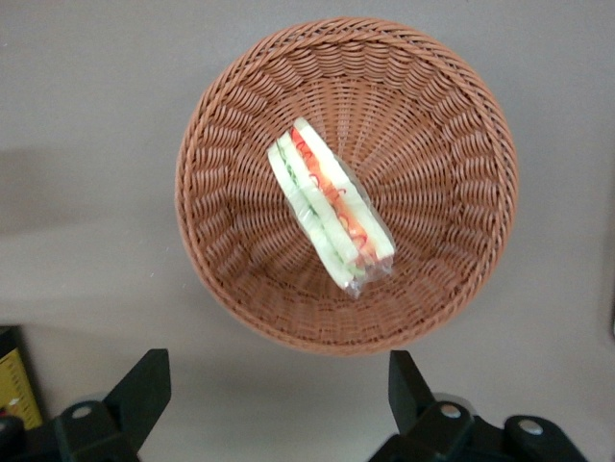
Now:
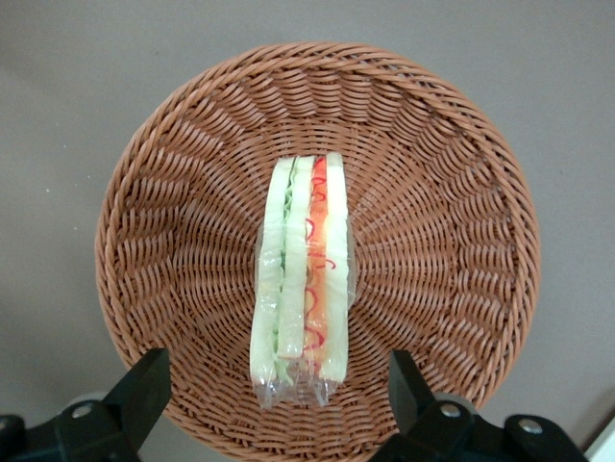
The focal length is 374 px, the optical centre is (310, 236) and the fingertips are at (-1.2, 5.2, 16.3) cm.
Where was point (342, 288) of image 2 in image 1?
[358, 200]
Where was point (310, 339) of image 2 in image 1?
[358, 242]
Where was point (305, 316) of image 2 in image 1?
[346, 232]
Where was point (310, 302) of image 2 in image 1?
[345, 222]
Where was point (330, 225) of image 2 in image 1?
[325, 167]
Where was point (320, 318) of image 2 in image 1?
[356, 226]
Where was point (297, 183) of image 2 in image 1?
[289, 157]
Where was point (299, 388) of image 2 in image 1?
[369, 273]
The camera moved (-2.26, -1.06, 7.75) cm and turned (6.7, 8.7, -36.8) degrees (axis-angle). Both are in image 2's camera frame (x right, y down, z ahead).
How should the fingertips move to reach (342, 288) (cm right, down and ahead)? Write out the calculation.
Match in image 1: (358, 200)
Lens distortion: small
With the camera's turn undone = (358, 200) rotated by (-6.7, -8.7, 36.8) degrees = (303, 259)
Disparity in x = 303 - 342 = -39 px
Pixels from centre = 303 - 310 = -7 px
Depth = (focal length * move right - pixels from centre * move ahead) / disparity = (374 * (-2.26) - (-7) * 7.75) / (-39) = (-845.24 - (-54.25)) / (-39) = -790.99 / (-39) = 20.3 cm
Right of the camera = (x - centre x) * depth / focal length = (342 - 310) * 20.3 / 374 = 1.7 cm
Down from the camera = (y - centre y) * depth / focal length = (288 - 236) * 20.3 / 374 = 2.8 cm
Offset = (right, down, depth) - fingertips = (1.7, 2.8, 20.3) - (-1.2, 5.2, 16.3) = (2.9, -2.4, 4.0) cm
Between the fingers? no
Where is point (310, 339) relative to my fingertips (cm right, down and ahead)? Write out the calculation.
Match in image 1: (358, 242)
Lens distortion: small
With the camera's turn undone = (358, 242) rotated by (-6.7, -8.7, 36.8) degrees = (278, 293)
Disparity in y = 293 - 339 = -46 px
Pixels from centre = 293 - 236 = 57 px
Depth = (focal length * move down - pixels from centre * move ahead) / disparity = (374 * (-1.06) - 57 * 7.75) / (-46) = (-396.44 - 441.75) / (-46) = -838.19 / (-46) = 18.2 cm
Right of the camera = (x - centre x) * depth / focal length = (310 - 310) * 18.2 / 374 = 0.0 cm
Down from the camera = (y - centre y) * depth / focal length = (339 - 236) * 18.2 / 374 = 5.0 cm
Offset = (right, down, depth) - fingertips = (0.0, 5.0, 18.2) - (-1.2, 5.2, 16.3) = (1.2, -0.2, 1.9) cm
Between the fingers? no
